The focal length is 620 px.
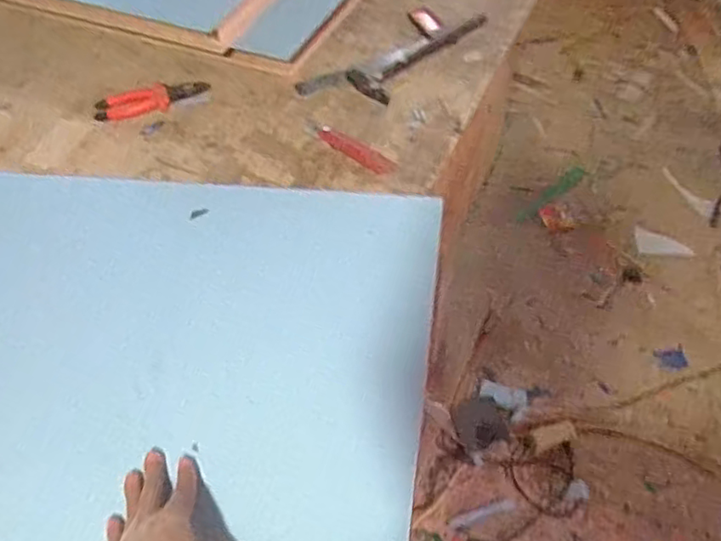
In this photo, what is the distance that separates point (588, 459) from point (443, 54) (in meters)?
0.934

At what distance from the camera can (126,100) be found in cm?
102.0

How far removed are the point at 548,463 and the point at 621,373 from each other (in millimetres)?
331

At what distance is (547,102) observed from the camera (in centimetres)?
216.3

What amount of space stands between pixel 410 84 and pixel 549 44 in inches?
59.46

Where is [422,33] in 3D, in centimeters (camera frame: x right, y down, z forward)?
(10.7, -41.2, 108.3)

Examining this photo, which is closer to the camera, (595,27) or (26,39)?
(26,39)

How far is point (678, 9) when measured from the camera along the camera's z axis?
225.8 centimetres

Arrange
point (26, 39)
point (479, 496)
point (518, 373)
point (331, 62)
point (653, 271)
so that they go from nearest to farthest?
point (331, 62) < point (26, 39) < point (479, 496) < point (518, 373) < point (653, 271)

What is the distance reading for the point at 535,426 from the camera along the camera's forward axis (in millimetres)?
1466

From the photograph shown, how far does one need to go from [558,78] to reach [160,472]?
2.044m

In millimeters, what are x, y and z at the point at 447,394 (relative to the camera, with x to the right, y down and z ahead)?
(215, 306, 1542)

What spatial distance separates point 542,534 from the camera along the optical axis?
51.36 inches

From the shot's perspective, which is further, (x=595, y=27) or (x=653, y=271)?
(x=595, y=27)

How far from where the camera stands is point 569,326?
1.664m

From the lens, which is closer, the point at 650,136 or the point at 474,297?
the point at 474,297

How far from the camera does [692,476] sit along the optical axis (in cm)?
135.8

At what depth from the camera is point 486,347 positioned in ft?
5.297

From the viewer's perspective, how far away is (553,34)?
90.36 inches

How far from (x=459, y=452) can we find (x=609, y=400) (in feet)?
1.295

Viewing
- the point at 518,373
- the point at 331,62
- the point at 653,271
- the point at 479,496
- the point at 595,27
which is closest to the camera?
the point at 331,62

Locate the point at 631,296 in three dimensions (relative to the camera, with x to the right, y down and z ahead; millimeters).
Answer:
(734, 70, 1707)

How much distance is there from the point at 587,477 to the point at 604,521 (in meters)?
0.092
